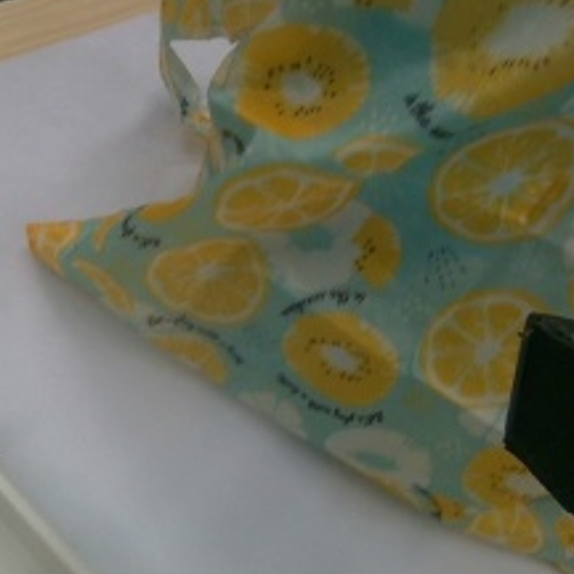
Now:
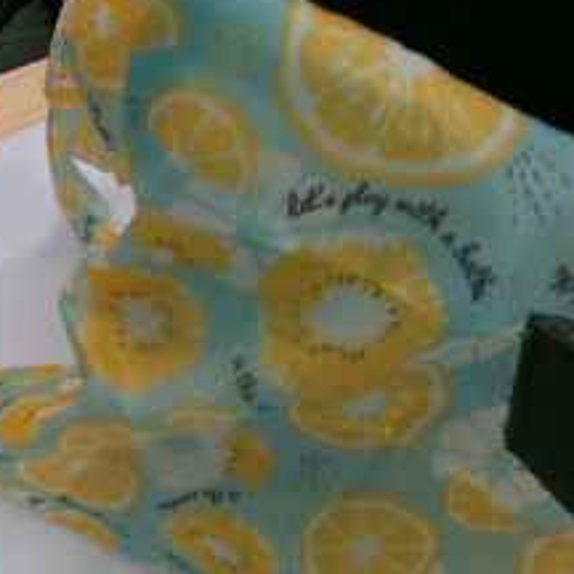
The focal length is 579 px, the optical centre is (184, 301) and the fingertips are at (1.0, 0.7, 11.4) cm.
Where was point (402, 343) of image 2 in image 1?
out of view
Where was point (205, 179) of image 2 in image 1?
out of view
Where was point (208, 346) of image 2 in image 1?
[375, 95]
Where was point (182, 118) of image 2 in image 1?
out of view
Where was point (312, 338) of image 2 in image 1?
[490, 61]
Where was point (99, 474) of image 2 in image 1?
[227, 281]
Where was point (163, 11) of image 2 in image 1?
out of view
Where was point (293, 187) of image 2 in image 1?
out of view
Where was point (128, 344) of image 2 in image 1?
[287, 112]
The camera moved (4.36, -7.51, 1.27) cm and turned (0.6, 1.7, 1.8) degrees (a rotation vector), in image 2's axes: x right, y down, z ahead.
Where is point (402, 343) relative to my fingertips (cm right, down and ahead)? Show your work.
Same point in image 1: out of view, so can't triangulate
Estimated depth ≈ 14.0 cm
Right of the camera = (x − centre x) × depth / focal length = (402 − 184) × 14.0 / 579 = 5.3 cm
Down from the camera = (y − centre y) × depth / focal length = (343 − 301) × 14.0 / 579 = 1.0 cm
Offset = (right, down, depth) − fingertips = (5.3, 1.0, 14.0) − (1.0, 0.7, 11.4) = (4.3, 0.3, 2.6) cm
Is that point where the fingertips would close? no
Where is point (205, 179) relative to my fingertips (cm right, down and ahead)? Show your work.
Same point in image 1: out of view, so can't triangulate
Estimated depth ≈ 12.5 cm
Right of the camera = (x − centre x) × depth / focal length = (205 − 184) × 12.5 / 579 = 0.5 cm
Down from the camera = (y − centre y) × depth / focal length = (179 − 301) × 12.5 / 579 = -2.6 cm
Offset = (right, down, depth) − fingertips = (0.5, -2.6, 12.5) − (1.0, 0.7, 11.4) = (-0.5, -3.3, 1.1) cm
Is that point where the fingertips would close? no
